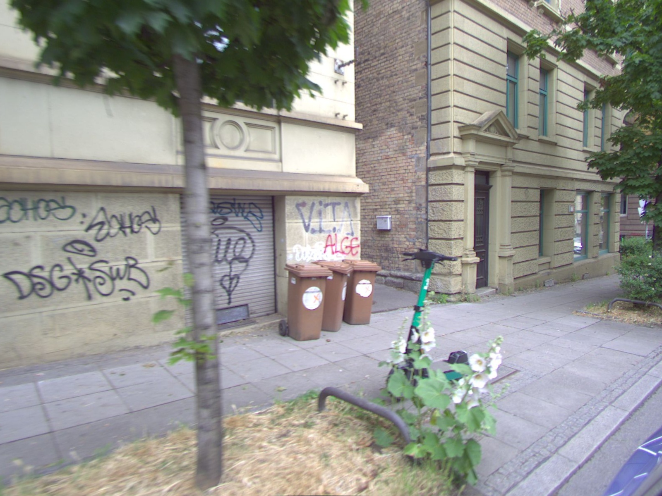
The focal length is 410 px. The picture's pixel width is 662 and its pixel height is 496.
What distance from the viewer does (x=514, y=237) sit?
34.1 feet

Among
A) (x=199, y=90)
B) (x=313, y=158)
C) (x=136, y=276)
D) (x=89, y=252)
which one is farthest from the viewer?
(x=313, y=158)

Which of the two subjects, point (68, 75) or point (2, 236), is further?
point (2, 236)

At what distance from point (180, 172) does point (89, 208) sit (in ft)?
3.28

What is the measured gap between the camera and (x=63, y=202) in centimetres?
396

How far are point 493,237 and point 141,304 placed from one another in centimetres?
825

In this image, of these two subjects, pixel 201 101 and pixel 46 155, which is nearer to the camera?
pixel 201 101

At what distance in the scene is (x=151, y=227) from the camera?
14.9ft

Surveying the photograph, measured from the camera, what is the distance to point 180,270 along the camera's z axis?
474cm

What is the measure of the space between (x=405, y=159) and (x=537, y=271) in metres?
5.15

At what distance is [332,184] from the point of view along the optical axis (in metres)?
6.18

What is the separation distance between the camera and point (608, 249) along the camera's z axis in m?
16.2

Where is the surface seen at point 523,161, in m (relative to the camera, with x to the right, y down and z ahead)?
(4.91, -2.13, 10.61)

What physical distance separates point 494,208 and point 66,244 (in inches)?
351

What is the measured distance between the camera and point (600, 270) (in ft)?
48.6

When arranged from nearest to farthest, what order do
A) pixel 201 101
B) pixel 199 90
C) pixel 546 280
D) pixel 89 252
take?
pixel 199 90, pixel 201 101, pixel 89 252, pixel 546 280

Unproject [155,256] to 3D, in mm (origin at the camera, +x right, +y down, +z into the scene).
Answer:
(-1977, 92, 4584)

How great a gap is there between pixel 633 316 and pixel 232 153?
285 inches

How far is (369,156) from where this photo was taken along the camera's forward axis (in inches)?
403

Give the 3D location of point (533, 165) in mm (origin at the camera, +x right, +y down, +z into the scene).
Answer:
(5267, -2056, 10785)

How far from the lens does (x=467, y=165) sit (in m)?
8.70

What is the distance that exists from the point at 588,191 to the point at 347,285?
12275 millimetres
